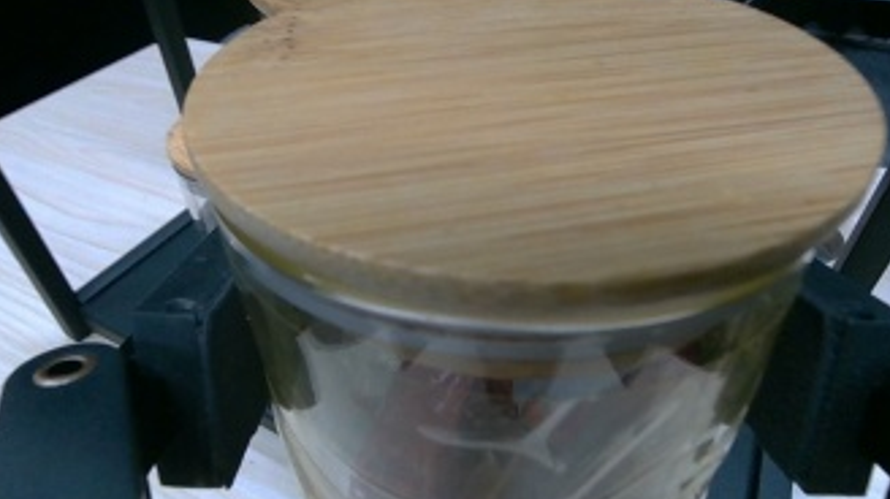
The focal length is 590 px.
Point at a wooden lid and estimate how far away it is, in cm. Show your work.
Pixel: (514, 145)
Opposite edges: (191, 146), (880, 146)
Size in pixels = 880 - 191 = 689 px
Physical size: about 6.3 cm
Depth = focal length * physical size / size in pixels = 590 * 6.3 / 689 = 5.4 cm
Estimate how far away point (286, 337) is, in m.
0.057
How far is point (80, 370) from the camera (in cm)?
6.4
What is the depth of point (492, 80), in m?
0.064
